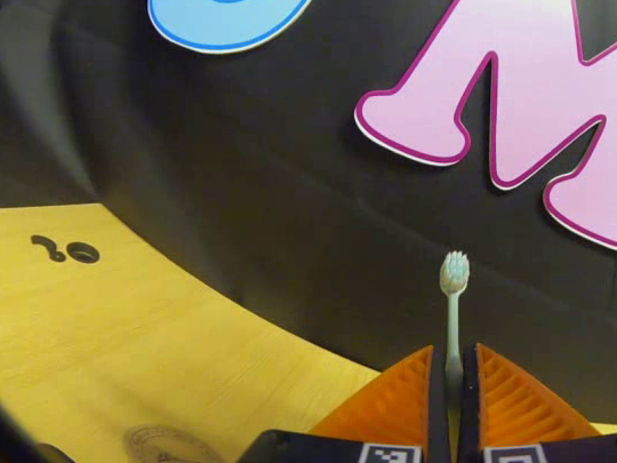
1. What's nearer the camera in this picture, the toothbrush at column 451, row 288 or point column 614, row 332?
the toothbrush at column 451, row 288
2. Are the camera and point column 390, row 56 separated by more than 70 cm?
no
